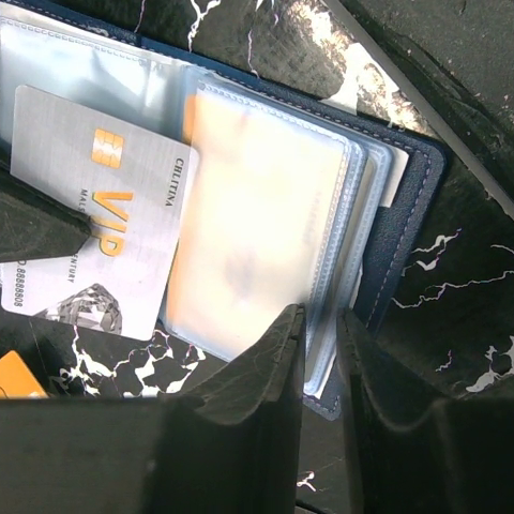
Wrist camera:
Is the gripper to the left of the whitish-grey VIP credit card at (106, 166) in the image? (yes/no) No.
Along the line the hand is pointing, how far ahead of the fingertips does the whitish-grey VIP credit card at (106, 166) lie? 3.3 centimetres in the pointing direction.
